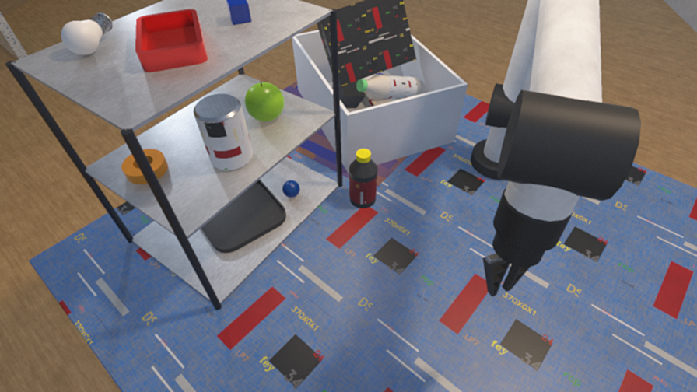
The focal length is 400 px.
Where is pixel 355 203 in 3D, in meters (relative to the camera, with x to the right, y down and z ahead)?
(0.015, 0.016, 0.900)

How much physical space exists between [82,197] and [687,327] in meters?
2.253

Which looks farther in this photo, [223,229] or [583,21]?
[223,229]

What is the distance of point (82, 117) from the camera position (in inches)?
94.05

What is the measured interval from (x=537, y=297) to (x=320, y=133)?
2.130 ft

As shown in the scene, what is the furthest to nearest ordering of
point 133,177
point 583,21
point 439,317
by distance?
point 439,317 → point 133,177 → point 583,21

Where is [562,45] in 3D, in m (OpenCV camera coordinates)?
(0.234, -0.164, 0.442)

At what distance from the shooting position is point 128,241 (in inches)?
33.26

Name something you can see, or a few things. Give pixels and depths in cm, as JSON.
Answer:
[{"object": "tray", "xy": [245, 219], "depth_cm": 87.7}, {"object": "can", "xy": [224, 131], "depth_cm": 63.1}, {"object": "box", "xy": [369, 38], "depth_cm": 98.1}]

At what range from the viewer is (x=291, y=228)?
2.830 feet

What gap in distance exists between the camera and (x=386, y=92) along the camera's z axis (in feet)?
3.398

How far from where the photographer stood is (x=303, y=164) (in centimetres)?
100.6

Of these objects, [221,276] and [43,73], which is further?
[221,276]

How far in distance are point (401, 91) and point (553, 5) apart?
57.4 centimetres

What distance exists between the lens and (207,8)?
26.30 inches

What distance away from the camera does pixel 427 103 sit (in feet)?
3.033

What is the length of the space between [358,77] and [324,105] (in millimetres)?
108

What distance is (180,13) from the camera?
60.0 centimetres
